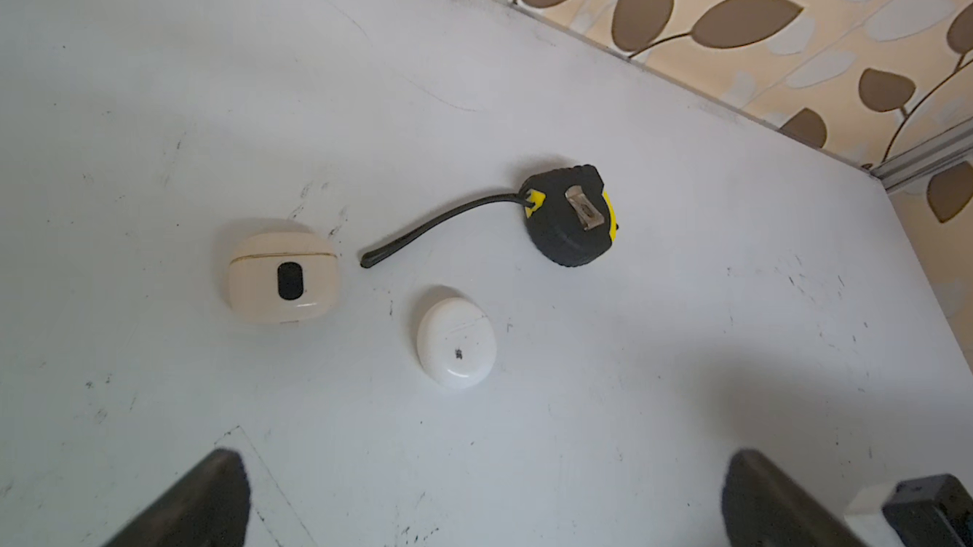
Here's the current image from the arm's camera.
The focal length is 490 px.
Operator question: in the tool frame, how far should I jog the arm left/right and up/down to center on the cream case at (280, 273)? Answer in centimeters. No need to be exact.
10 centimetres left, 5 centimetres down

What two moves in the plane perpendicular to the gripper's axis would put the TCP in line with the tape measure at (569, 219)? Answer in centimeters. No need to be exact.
6 centimetres right, 8 centimetres down

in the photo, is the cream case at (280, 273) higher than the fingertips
yes

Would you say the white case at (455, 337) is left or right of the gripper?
left

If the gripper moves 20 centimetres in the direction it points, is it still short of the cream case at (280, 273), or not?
no

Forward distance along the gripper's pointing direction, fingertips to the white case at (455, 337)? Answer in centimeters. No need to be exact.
about 16 centimetres

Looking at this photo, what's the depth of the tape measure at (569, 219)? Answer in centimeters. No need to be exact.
about 35 centimetres

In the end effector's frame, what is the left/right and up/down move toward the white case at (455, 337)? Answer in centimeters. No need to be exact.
2 centimetres left, 11 centimetres down

